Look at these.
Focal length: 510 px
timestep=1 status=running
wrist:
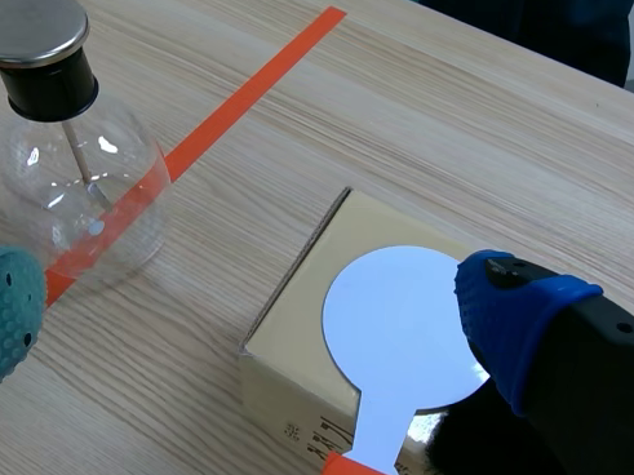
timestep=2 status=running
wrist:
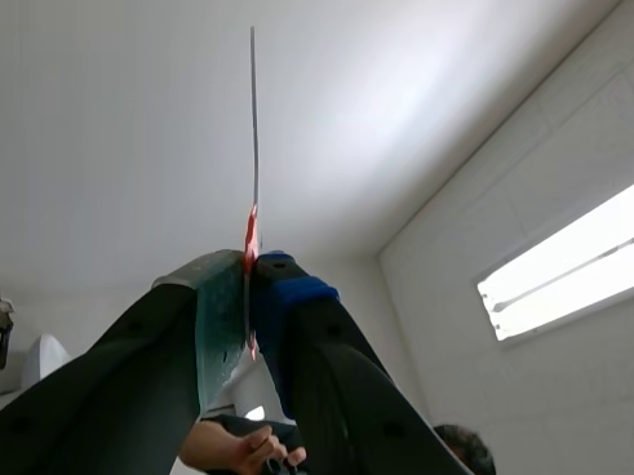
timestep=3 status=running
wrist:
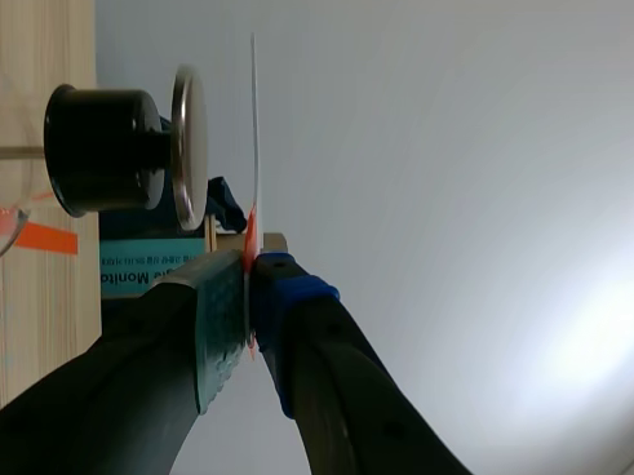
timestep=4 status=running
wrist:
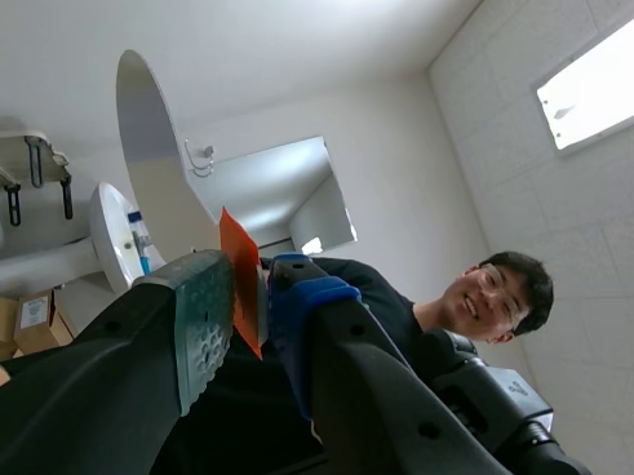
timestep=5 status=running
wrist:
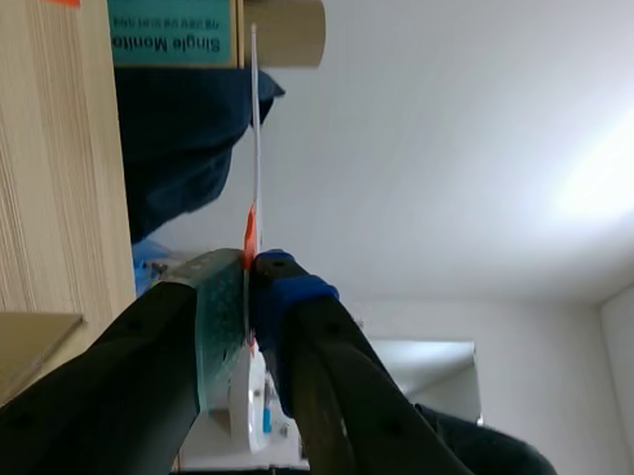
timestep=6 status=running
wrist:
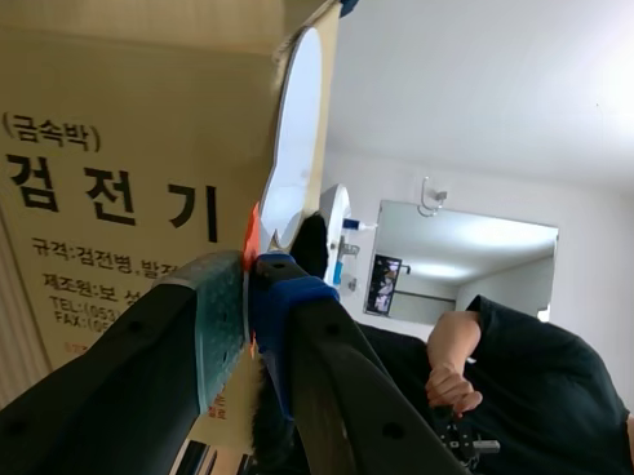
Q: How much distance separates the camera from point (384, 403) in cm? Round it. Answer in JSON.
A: {"answer_cm": 7}
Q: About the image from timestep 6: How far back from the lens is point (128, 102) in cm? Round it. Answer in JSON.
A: {"answer_cm": 14}
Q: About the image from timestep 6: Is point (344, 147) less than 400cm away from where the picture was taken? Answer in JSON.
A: {"answer": true}
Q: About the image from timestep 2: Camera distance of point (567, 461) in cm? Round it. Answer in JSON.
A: {"answer_cm": 181}
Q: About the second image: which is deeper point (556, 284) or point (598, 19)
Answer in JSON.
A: {"answer": "point (556, 284)"}
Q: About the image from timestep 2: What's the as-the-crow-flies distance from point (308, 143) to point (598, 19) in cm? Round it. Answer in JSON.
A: {"answer_cm": 93}
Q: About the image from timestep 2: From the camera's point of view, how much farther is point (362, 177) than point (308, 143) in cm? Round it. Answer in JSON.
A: {"answer_cm": 30}
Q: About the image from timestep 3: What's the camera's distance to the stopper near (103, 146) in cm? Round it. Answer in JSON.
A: {"answer_cm": 14}
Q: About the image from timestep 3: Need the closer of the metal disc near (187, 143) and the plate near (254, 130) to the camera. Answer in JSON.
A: {"answer": "metal disc"}
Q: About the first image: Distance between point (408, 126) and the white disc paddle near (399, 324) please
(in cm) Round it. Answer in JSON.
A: {"answer_cm": 25}
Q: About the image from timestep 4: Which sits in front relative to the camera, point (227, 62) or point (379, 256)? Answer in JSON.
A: {"answer": "point (227, 62)"}
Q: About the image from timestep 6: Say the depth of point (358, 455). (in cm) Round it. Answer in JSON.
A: {"answer_cm": 6}
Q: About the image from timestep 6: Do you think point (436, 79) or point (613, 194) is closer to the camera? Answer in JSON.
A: {"answer": "point (436, 79)"}
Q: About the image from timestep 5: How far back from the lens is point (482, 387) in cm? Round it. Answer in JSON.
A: {"answer_cm": 252}
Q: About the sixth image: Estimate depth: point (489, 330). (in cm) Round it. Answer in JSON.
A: {"answer_cm": 96}
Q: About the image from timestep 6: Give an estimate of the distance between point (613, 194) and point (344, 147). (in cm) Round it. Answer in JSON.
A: {"answer_cm": 133}
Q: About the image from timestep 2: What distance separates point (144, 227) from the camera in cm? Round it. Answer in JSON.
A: {"answer_cm": 198}
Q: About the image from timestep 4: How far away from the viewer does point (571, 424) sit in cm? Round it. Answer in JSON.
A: {"answer_cm": 247}
